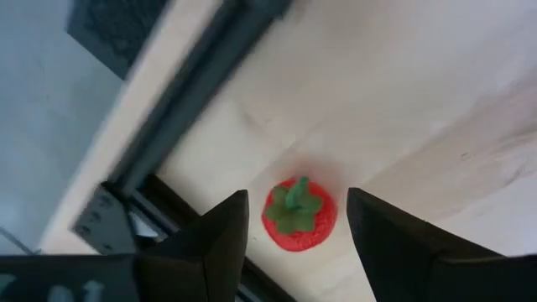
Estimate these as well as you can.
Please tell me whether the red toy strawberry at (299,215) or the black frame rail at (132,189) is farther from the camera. The black frame rail.
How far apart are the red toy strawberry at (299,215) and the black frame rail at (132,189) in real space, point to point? 110 mm.
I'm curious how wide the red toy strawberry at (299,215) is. 37 mm.
